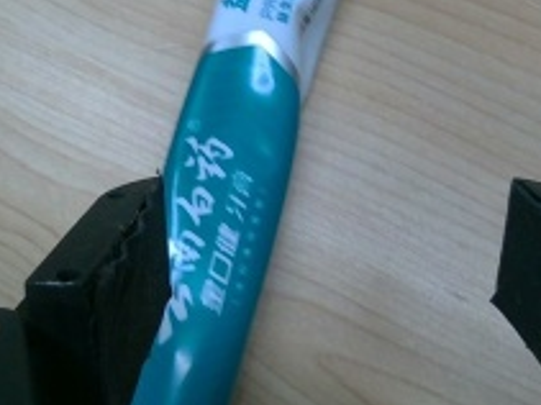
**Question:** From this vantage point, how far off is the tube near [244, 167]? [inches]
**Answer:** 5.9

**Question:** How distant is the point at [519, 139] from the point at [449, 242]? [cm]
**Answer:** 4.0

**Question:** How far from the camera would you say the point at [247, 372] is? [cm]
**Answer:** 15.8

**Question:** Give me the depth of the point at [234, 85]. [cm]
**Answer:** 15.2

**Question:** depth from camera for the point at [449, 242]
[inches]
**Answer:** 6.5

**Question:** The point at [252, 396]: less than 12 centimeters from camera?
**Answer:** No

